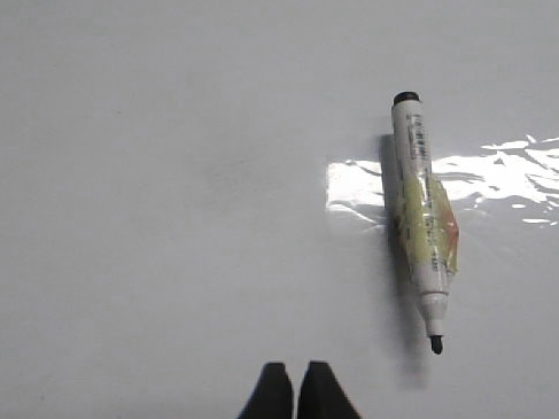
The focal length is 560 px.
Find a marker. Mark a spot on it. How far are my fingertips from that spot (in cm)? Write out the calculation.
Where the fingertips would meet: pixel (293, 403), depth: about 11.6 cm
Marker: pixel (424, 216), depth: about 25.6 cm
Ahead = object depth - fingertip depth = 25.6 - 11.6 = 14.0 cm
Right of the fingertips: about 5.8 cm
Down from the fingertips: about -4.5 cm
Distance = sqrt(ahead^2 + right^2 + down^2) = sqrt(14.0^2 + 5.8^2 + (-4.5)^2) = 15.8 cm
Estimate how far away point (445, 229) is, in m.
0.26
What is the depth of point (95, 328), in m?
0.26
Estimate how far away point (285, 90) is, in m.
0.32
